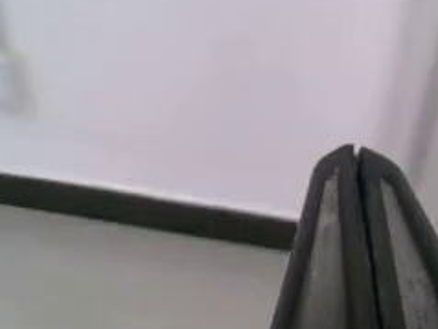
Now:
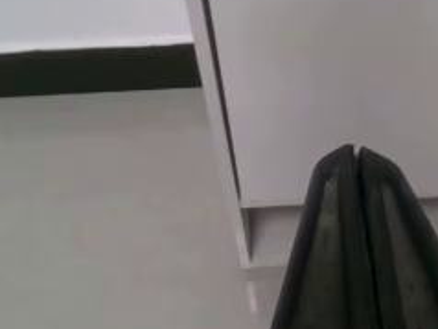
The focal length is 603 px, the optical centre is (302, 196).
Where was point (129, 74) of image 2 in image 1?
[282, 239]
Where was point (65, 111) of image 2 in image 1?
[227, 255]
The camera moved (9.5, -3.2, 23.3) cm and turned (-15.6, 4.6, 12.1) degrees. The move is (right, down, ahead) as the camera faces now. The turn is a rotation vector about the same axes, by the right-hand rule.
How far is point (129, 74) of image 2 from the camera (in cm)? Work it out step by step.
Same point in image 1: (282, 239)
Lens distortion: small
With the camera's turn undone = (282, 239) rotated by (15.6, -4.6, -12.1) degrees = (225, 83)
Parallax in x = 225 − 129 = 96 px
Pixels from centre = 225 − 302 = -77 px
Depth = (focal length × move right − pixels from centre × move ahead) ÷ parallax = (603 × 9.5 − (-77) × 23.3) ÷ 96 = (5728.5 − (-1794.1)) ÷ 96 = 7522.6 ÷ 96 = 78.4 cm
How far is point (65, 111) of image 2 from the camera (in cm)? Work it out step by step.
Same point in image 1: (227, 255)
Lens distortion: small
With the camera's turn undone = (227, 255) rotated by (15.6, -4.6, -12.1) degrees = (173, 110)
Parallax in x = 173 − 65 = 108 px
Pixels from centre = 173 − 302 = -129 px
Depth = (focal length × move right − pixels from centre × move ahead) ÷ parallax = (603 × 9.5 − (-129) × 23.3) ÷ 108 = (5728.5 − (-3005.7)) ÷ 108 = 8734.2 ÷ 108 = 80.9 cm
